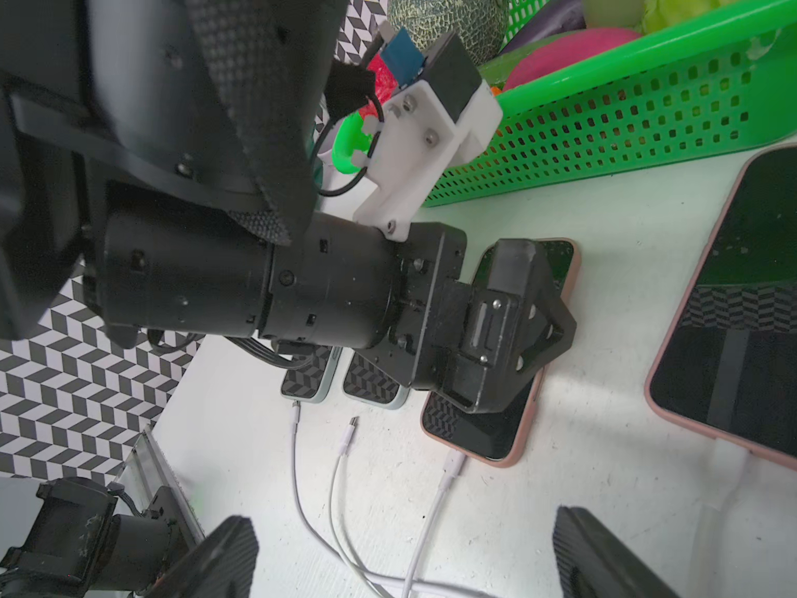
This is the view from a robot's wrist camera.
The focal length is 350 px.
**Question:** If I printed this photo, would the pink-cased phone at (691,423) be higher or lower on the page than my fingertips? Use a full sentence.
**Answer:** The pink-cased phone at (691,423) is higher in the photo.

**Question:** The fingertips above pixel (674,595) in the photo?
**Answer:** Yes.

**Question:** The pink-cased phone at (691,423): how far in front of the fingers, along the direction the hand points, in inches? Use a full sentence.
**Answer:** Looking down the gripper's axis, the fingertips are behind the pink-cased phone at (691,423) by 2.3 inches.

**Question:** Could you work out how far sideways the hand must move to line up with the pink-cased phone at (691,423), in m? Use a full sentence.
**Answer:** The sideways correction needed to align the end effector with the pink-cased phone at (691,423) is 0.139 metres right.

